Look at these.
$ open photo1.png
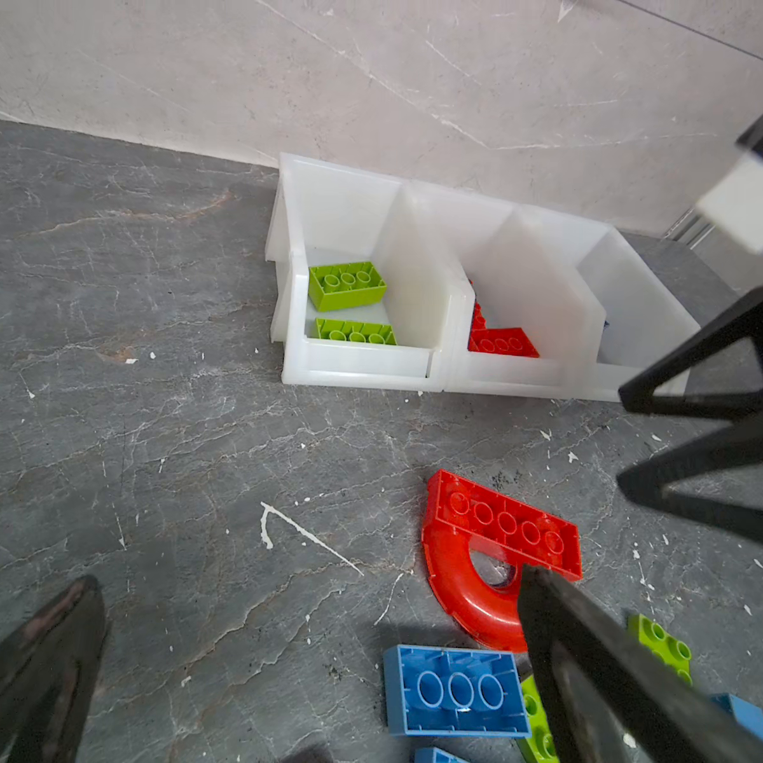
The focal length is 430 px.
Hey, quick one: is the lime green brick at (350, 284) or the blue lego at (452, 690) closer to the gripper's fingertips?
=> The blue lego
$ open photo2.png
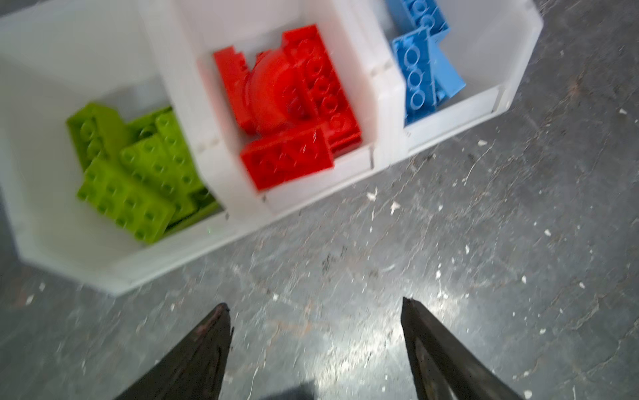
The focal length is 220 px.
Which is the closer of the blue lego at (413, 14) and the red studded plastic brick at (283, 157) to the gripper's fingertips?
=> The red studded plastic brick
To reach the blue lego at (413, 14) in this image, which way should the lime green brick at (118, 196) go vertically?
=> Up
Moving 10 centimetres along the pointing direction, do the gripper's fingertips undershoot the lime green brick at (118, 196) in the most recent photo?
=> No
